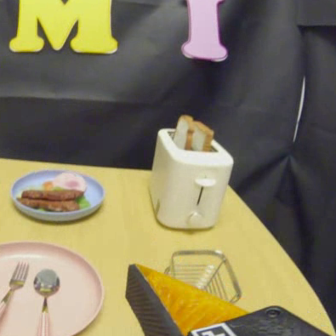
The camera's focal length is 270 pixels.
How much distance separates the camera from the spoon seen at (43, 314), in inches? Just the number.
10.6

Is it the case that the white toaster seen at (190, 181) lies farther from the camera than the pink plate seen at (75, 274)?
yes

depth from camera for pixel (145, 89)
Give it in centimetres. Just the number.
84.4

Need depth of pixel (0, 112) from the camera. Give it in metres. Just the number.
0.728

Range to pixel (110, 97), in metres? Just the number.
0.818

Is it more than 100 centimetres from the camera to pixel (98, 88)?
no

